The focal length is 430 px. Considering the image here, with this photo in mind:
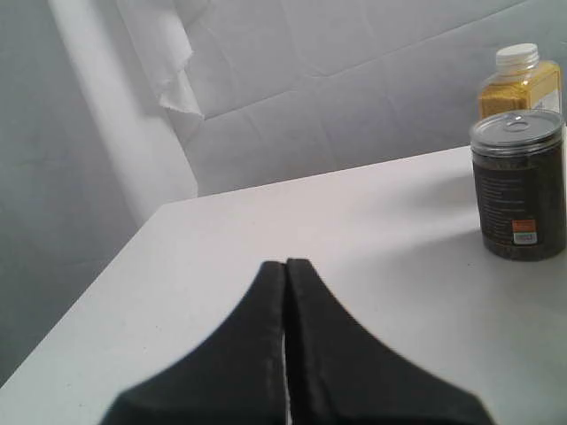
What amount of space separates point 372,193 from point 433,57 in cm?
31.6

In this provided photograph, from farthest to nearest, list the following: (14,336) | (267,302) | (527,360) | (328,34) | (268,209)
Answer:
(14,336), (328,34), (268,209), (527,360), (267,302)

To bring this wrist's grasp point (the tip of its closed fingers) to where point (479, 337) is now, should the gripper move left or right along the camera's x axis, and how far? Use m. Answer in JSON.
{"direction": "right", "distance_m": 0.150}

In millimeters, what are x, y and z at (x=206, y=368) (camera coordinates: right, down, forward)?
(-11, 26, 65)

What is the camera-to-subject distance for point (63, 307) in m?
1.015

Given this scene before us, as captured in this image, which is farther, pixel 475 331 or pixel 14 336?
pixel 14 336

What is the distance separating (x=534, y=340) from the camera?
0.323m

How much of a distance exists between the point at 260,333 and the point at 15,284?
1.088 meters

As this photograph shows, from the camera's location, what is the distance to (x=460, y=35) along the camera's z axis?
0.727 metres

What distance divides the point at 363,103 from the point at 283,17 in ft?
0.674

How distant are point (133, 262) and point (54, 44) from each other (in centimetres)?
40.8

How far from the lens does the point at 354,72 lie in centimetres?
77.3

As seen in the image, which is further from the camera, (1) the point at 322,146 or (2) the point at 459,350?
(1) the point at 322,146

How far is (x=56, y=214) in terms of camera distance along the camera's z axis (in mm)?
899

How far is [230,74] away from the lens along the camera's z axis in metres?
0.799

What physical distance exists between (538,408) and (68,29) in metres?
0.779

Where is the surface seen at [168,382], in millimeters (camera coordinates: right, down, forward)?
(-15, 26, 60)

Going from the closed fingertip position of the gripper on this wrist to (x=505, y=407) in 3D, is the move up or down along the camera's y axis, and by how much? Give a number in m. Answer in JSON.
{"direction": "down", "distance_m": 0.110}

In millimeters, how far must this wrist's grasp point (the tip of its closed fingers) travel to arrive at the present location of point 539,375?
268

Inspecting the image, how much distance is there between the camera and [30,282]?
3.209 ft

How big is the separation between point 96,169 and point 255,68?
14.03 inches

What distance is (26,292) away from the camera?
98.9cm

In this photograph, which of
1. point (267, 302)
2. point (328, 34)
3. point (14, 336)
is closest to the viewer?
point (267, 302)

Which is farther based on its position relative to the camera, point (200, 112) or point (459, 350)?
point (200, 112)

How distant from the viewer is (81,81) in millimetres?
741

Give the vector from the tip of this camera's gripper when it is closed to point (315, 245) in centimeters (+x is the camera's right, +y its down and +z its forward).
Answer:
(3.8, 3.0, 39.4)

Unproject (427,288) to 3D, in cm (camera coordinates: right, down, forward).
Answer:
(13.3, 8.7, 40.0)
